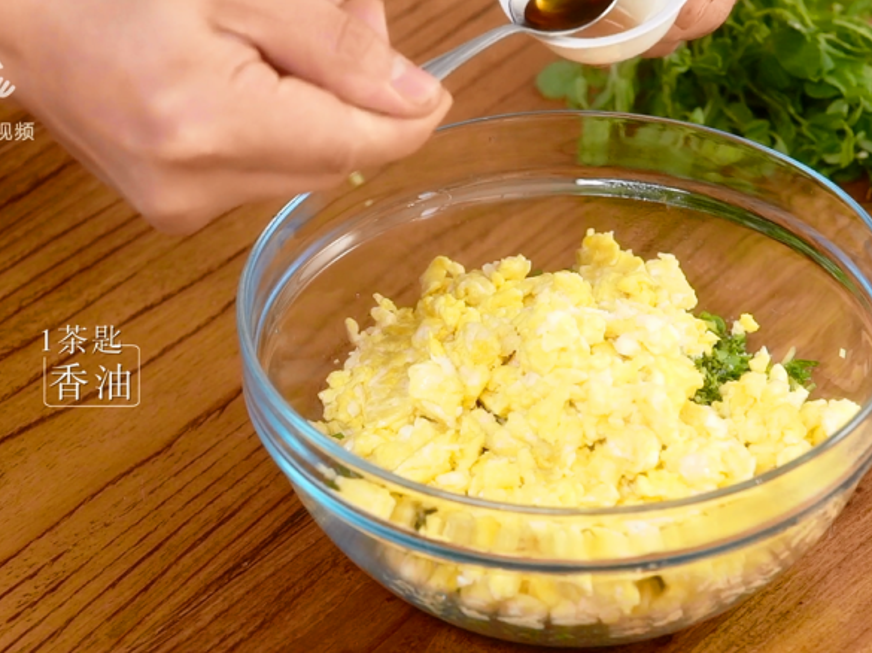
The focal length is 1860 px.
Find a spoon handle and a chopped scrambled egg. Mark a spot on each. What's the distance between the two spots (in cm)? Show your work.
Spoon handle: pixel (468, 51), depth ≈ 58.2 cm
Chopped scrambled egg: pixel (556, 419), depth ≈ 58.1 cm
Gap in the image plane ≈ 11.8 cm
Depth gap = 58.2 - 58.1 = 0.1 cm
Distance = √(gap in the image plane² + depth gap²) = √(11.8² + 0.1²) = 11.8 cm
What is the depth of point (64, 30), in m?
0.549
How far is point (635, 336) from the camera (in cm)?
60.1
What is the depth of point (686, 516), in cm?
52.7
